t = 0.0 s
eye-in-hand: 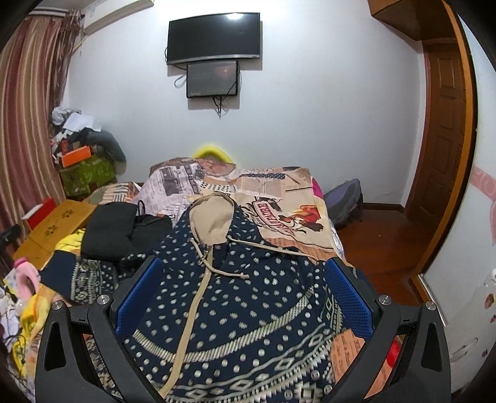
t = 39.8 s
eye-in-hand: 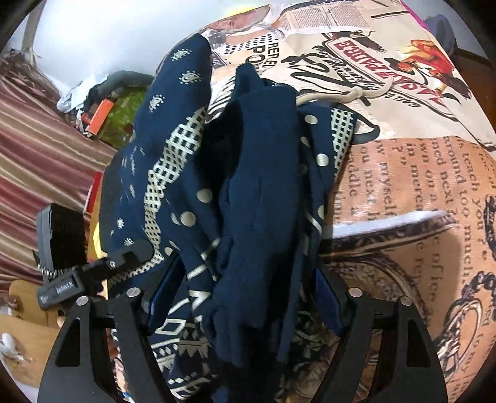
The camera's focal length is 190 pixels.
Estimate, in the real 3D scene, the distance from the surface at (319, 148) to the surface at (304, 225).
4.6 centimeters
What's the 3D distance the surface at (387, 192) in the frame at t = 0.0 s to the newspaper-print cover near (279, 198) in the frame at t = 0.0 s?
166.0 centimeters
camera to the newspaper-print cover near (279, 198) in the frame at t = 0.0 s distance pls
74.4 centimeters
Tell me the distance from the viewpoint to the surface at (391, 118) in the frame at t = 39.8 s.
9.1 centimeters
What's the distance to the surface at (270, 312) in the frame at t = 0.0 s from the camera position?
25.8 centimeters
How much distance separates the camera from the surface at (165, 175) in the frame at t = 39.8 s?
9.4 centimeters
